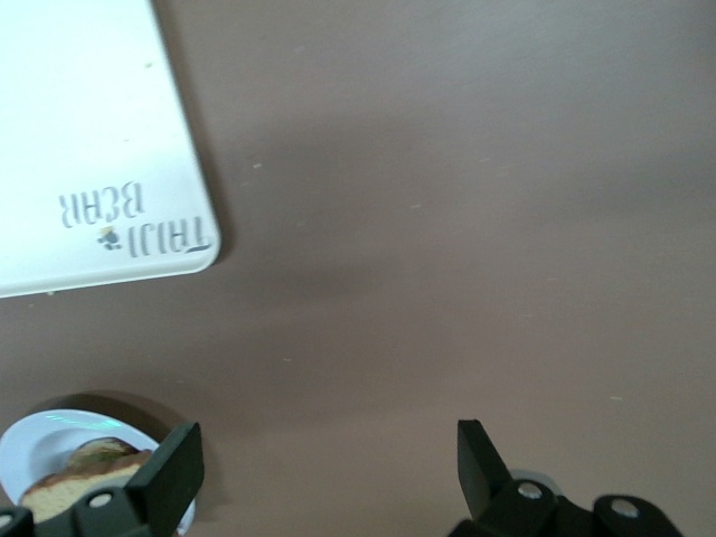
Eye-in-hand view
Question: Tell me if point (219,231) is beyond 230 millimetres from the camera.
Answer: yes

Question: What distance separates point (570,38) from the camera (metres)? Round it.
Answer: About 0.31 metres from the camera.

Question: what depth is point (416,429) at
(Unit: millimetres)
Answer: The camera is 449 millimetres from point (416,429).

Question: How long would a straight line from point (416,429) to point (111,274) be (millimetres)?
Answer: Around 336 millimetres, point to point.

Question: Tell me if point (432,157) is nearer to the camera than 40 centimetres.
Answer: yes

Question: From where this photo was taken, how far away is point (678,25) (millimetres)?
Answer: About 299 millimetres from the camera.

